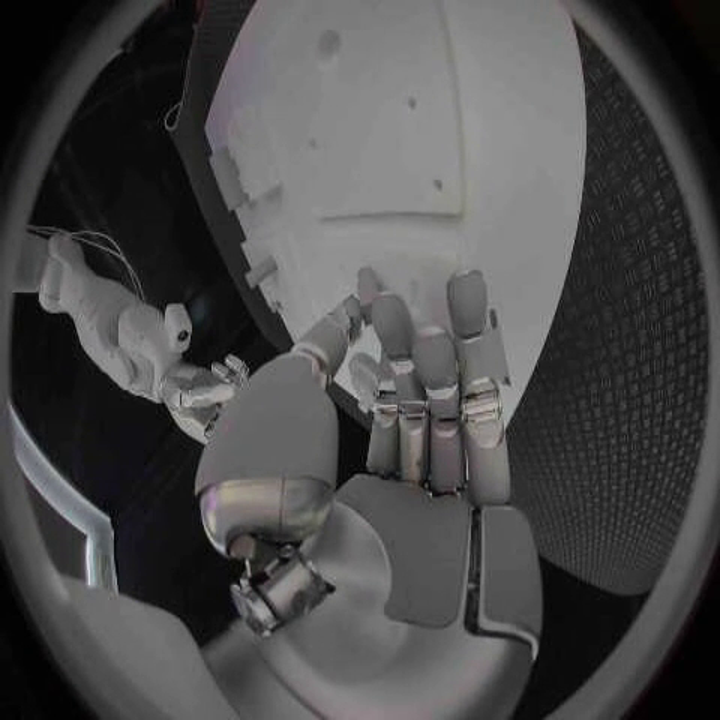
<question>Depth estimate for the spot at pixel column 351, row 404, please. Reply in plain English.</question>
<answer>From where the picture was taken, the spot at pixel column 351, row 404 is about 372 mm away.</answer>
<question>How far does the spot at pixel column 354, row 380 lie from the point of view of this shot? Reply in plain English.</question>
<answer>The scene depth at the spot at pixel column 354, row 380 is 237 mm.</answer>
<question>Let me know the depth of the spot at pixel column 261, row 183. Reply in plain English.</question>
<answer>The camera is separated from the spot at pixel column 261, row 183 by 147 mm.</answer>
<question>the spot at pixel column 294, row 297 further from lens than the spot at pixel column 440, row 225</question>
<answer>Yes</answer>
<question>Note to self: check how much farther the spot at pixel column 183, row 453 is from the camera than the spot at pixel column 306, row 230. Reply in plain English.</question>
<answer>Relative to the camera, the spot at pixel column 183, row 453 is deeper than the spot at pixel column 306, row 230 by 574 mm.</answer>
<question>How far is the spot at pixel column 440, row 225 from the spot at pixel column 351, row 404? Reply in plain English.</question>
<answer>The spot at pixel column 440, row 225 and the spot at pixel column 351, row 404 sit about 310 mm from each other.</answer>
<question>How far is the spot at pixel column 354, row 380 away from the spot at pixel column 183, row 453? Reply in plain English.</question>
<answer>The vector from the spot at pixel column 354, row 380 to the spot at pixel column 183, row 453 has a length of 1064 mm.</answer>
